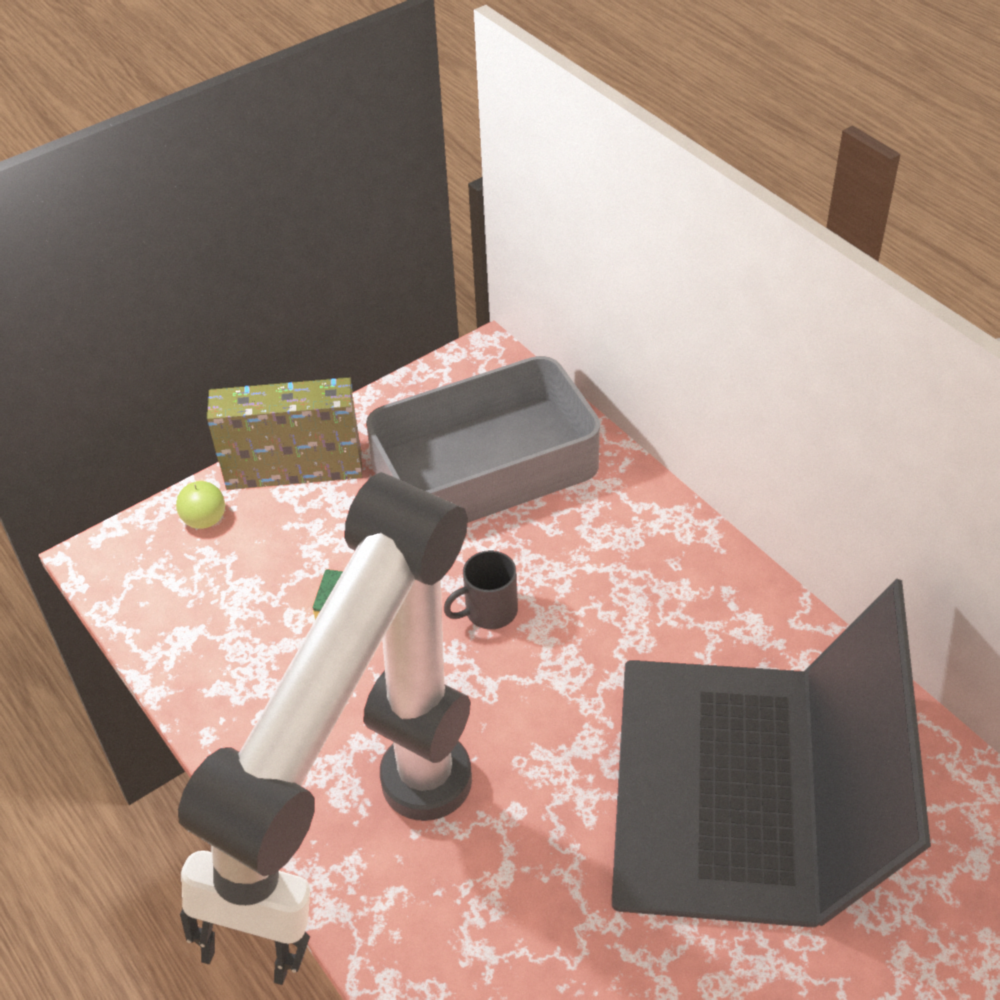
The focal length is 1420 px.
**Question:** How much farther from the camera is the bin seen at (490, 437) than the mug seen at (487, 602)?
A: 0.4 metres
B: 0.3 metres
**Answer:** B

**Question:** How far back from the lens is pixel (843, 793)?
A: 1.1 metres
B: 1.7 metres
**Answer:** B

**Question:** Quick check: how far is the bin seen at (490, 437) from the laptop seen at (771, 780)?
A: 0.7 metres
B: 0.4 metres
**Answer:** A

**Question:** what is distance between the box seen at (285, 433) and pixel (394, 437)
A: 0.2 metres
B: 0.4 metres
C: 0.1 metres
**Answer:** A

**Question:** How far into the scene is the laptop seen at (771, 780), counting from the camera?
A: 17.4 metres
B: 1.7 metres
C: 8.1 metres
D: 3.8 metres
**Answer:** B

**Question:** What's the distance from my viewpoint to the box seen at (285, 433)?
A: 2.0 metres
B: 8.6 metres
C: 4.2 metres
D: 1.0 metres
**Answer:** A

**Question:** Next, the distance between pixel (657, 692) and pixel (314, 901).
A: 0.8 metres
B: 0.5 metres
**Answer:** B

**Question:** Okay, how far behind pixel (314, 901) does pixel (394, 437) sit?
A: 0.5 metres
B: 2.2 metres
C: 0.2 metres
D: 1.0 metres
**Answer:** A

